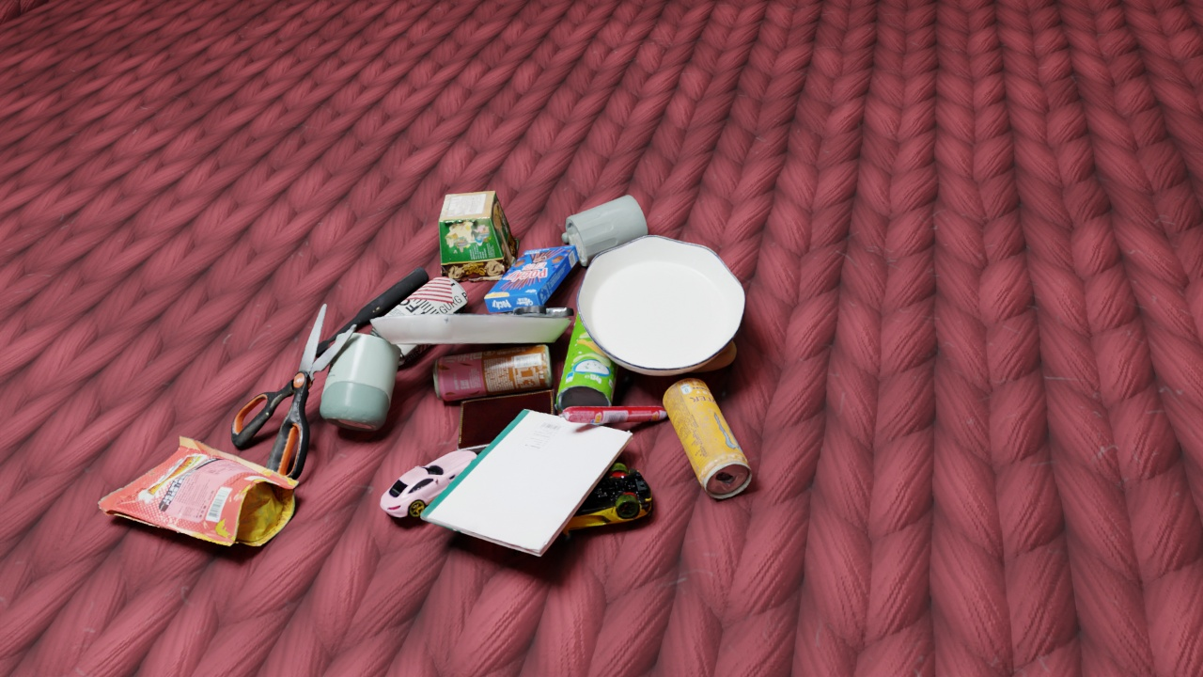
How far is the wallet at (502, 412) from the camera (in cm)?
106.4
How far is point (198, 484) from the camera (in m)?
0.960
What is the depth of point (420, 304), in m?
1.173
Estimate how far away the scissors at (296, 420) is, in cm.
105.5
